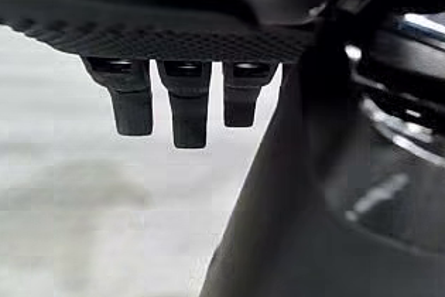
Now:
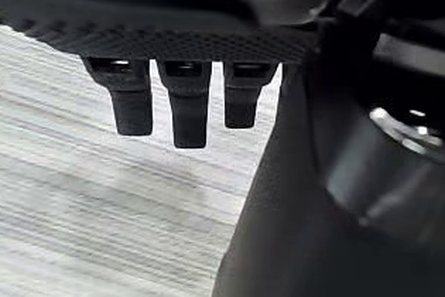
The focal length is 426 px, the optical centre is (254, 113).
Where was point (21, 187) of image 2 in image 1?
[44, 146]
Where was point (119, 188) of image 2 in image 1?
hidden
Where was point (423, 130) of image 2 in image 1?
moved
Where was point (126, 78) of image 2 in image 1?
on the gripper
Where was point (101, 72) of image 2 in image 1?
on the gripper
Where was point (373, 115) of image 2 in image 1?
moved
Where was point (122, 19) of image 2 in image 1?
on the gripper
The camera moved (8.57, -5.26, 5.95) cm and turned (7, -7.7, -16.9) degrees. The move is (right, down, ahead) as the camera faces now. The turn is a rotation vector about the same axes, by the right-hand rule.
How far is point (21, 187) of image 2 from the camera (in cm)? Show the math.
Same point in image 1: (44, 146)
Lens distortion: small
Corrected for the turn = (44, 146) rotated by (-7, 7.7, 16.9) degrees = (101, 143)
Shift in x = 101 - 21 = 80 px
Pixels from centre = 101 - 254 = -153 px
Depth = (focal length * move right - pixels from centre * move ahead) / shift = (426 * 8.57 - (-153) * 5.95) / 80 = (3650.82 - (-910.35)) / 80 = 4561.17 / 80 = 57.0 cm
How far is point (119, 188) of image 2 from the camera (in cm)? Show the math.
Same point in image 1: hidden, so can't triangulate
Depth: about 59.1 cm
